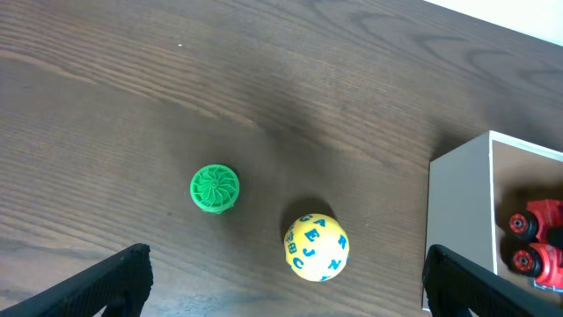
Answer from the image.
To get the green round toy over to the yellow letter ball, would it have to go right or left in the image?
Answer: right
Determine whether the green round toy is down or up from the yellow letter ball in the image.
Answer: up
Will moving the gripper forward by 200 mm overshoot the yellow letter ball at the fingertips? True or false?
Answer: True
